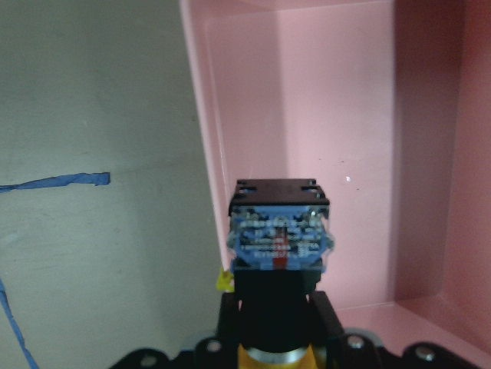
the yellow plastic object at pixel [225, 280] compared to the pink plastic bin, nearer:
The yellow plastic object
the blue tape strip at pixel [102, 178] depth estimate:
32.1 cm
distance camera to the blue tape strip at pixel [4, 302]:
35.1 cm
